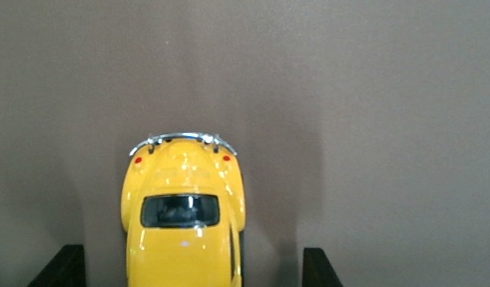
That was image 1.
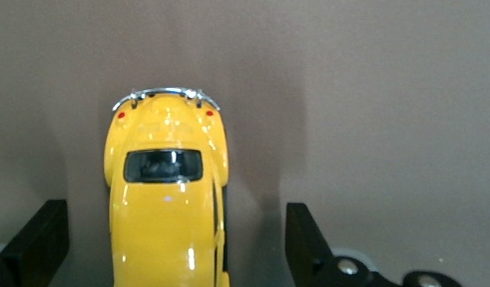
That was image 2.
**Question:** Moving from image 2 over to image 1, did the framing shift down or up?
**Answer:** Up

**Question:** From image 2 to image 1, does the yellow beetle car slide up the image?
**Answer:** No

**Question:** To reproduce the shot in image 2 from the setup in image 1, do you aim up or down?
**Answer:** Down

